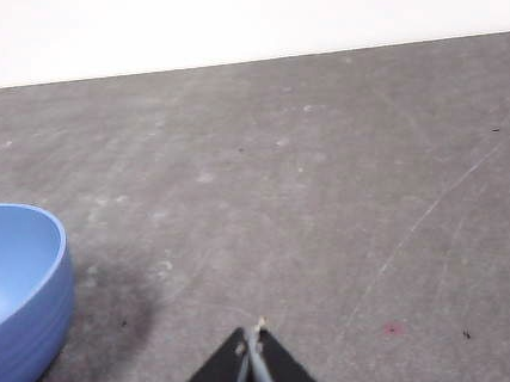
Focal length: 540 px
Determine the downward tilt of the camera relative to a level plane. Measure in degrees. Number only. 29
